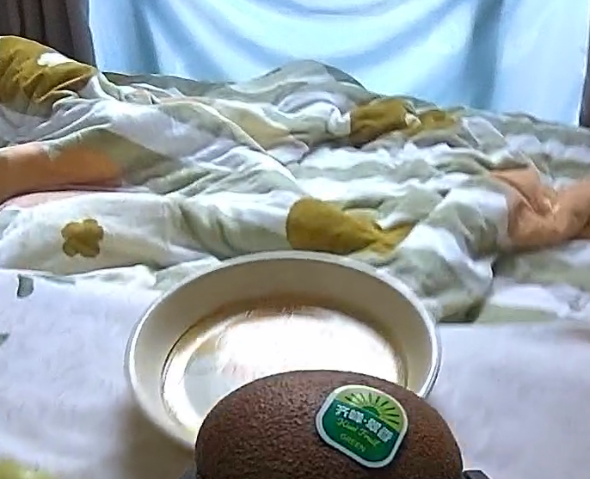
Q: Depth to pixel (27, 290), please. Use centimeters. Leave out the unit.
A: 50.2
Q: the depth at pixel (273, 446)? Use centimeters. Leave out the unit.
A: 10.8
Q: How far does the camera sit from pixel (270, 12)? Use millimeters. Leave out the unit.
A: 1551
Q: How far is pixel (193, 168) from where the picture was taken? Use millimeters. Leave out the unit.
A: 1028
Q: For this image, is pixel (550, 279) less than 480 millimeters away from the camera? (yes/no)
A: no
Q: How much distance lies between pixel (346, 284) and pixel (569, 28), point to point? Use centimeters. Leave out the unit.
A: 124.8
